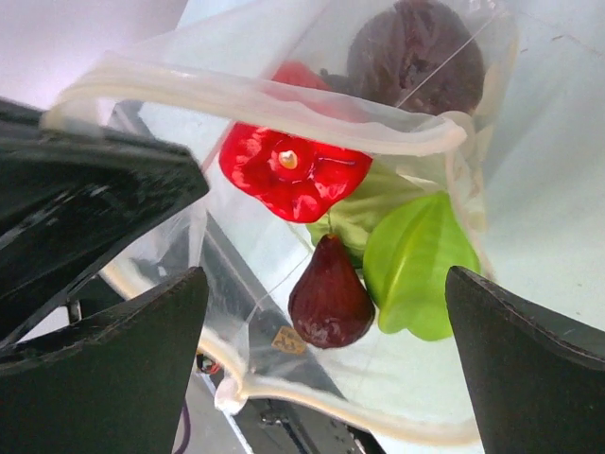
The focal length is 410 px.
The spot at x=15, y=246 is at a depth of 0.11 m.
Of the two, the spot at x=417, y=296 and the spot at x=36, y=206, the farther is the spot at x=417, y=296.
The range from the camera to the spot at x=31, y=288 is 0.11 m.
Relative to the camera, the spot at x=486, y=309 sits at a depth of 0.11 m.
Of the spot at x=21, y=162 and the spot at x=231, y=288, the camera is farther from the spot at x=231, y=288.
